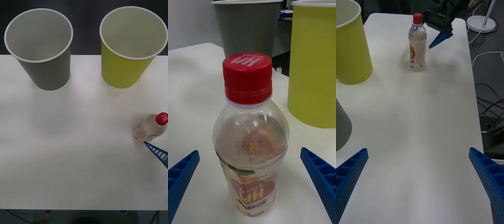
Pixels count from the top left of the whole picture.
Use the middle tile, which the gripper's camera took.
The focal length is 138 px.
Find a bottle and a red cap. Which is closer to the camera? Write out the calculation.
Bottle: at (250, 140), depth ≈ 9.7 cm
Red cap: at (247, 77), depth ≈ 7.6 cm
Comparison: 7.6 < 9.7
Closer to the camera: red cap
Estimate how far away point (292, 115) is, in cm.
36.5
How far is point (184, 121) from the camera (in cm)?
35.6
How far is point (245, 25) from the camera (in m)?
0.366
